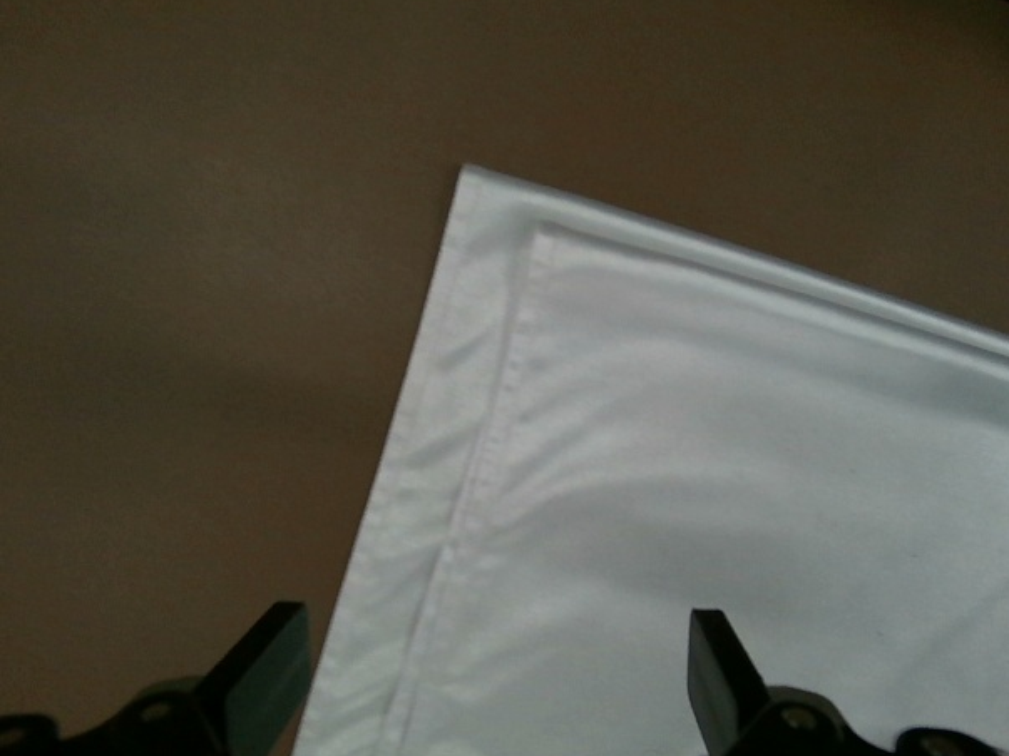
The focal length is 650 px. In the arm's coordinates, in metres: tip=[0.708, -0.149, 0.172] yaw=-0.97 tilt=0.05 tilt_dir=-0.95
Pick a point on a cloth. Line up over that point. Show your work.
Cloth: at (656, 420)
Spot straight below the gripper: (505, 485)
Offset right in the image ≈ 0.079 m
Offset up in the image ≈ 0.032 m
Image right, in the arm's axes = (cos(yaw), sin(yaw)) = (cos(-0.97), sin(-0.97)) = (0.565, -0.825)
Image up, in the arm's axes = (-sin(yaw), cos(yaw)) = (0.825, 0.565)
Move = offset right × image right + offset up × image up = 0.079 × (0.565, -0.825) + 0.032 × (0.825, 0.565) = (0.071, -0.047) m
New position = tip + move = (0.708, -0.149) + (0.071, -0.047) = (0.779, -0.196) m
Distance to move = √(0.071² + (-0.047)²) = 0.085 m
Lined up before moving (within 0.02 m)? 0.085 ≥ 0.02, so no
